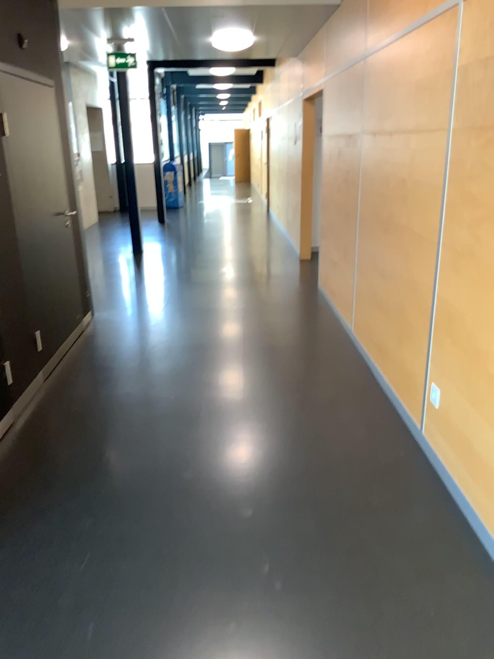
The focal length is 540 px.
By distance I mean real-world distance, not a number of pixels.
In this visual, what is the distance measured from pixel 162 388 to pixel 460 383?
1.98 meters

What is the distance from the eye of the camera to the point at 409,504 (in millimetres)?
2432

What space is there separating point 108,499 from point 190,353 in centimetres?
186

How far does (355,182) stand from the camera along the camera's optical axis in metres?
4.11

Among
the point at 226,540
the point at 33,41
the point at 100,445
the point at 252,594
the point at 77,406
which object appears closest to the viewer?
the point at 252,594

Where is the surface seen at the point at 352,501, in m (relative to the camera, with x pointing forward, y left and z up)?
(2.46, -0.48, -0.81)

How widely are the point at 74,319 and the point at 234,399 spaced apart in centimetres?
175

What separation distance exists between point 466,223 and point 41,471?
2311mm

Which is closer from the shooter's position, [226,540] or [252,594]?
[252,594]

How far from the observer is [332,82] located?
16.1ft

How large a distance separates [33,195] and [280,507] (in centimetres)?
247

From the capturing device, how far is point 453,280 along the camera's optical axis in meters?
2.41

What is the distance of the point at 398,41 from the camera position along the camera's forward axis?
2.97 m

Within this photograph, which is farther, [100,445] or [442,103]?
[100,445]

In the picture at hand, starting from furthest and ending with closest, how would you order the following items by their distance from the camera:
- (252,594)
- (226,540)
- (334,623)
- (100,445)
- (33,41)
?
(33,41) → (100,445) → (226,540) → (252,594) → (334,623)

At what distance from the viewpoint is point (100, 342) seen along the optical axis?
4.50 metres

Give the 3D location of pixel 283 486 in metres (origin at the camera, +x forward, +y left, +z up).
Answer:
(2.58, -0.18, -0.78)

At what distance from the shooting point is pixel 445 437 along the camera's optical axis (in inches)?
98.6

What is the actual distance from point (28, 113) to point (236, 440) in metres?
2.39

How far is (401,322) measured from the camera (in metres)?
3.09

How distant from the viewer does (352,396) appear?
3.50m

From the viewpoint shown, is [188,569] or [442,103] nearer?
[188,569]

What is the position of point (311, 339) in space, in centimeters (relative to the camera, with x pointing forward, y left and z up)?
(452, -54, -15)
